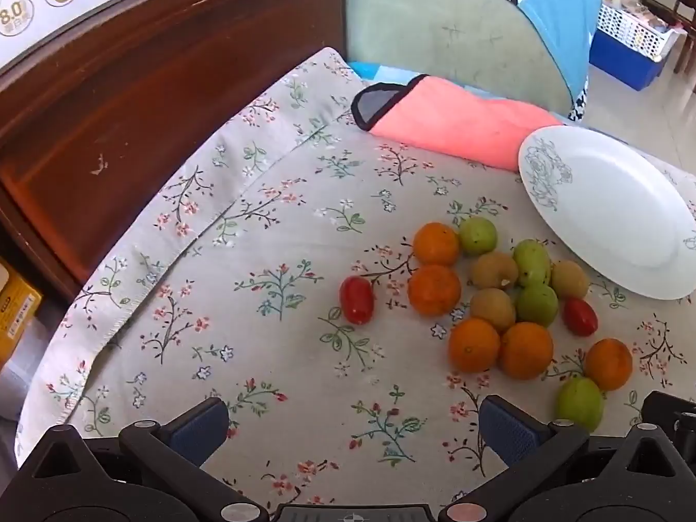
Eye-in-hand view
Since the white plate at column 600, row 196 won't move, the floral cloth at column 214, row 296 must go to the right in the image to meet it.
Pushing the green fruit at column 579, row 401 to the white plate at column 600, row 196 moves it, in depth from the camera, farther
Horizontal move in the image needed to bring the floral cloth at column 214, row 296 to the small red tomato at column 355, row 289: right.
To reach the small red tomato at column 355, row 289, the green fruit at column 579, row 401 would have to move horizontally in the image, toward the left.
For the floral cloth at column 214, row 296 versus the green fruit at column 579, row 401 in the camera frame, the vertical direction is up.
